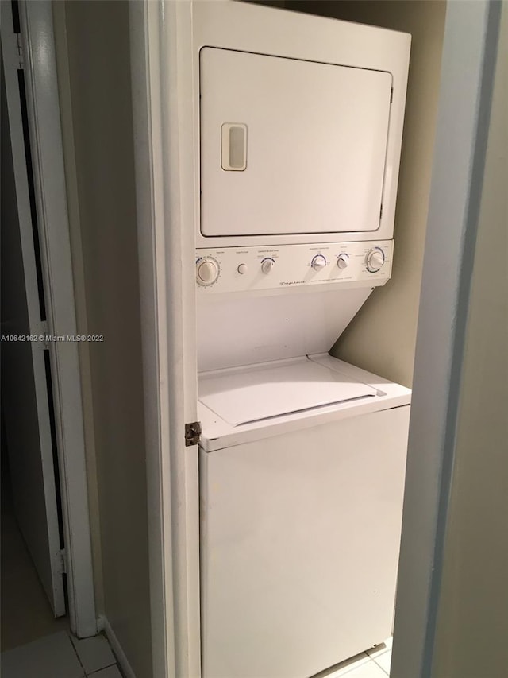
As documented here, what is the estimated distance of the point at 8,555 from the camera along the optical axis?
7.61 feet

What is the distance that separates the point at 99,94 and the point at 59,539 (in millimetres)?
1425

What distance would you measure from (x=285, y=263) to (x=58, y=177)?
689 mm

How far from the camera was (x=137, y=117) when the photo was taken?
1.12m

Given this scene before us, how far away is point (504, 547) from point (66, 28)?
1586 millimetres

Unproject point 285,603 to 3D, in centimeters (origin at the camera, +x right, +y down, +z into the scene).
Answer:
(9, 77, 160)

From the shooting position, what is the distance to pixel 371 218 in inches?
63.4

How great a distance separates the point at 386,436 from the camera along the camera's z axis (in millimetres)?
1636

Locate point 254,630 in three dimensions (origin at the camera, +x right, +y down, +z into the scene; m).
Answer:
(0.00, 0.83, 1.57)

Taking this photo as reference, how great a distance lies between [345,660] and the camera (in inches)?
72.6

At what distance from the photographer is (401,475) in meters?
1.72

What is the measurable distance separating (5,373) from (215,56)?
5.66ft

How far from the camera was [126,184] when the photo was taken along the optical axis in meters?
1.24

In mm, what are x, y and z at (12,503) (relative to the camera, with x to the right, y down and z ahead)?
(-1191, 810, 2703)

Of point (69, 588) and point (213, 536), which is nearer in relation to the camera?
point (213, 536)

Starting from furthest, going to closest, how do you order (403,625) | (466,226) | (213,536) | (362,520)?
(362,520) > (213,536) > (403,625) > (466,226)

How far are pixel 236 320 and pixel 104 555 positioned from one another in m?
0.94

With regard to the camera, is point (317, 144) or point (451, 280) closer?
point (451, 280)

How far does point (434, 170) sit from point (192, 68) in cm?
70

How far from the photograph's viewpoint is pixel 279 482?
1.48 m

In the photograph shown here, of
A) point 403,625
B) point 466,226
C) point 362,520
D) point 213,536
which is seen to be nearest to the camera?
point 466,226

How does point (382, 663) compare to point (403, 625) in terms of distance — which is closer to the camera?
point (403, 625)

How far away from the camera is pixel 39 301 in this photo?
5.51 ft
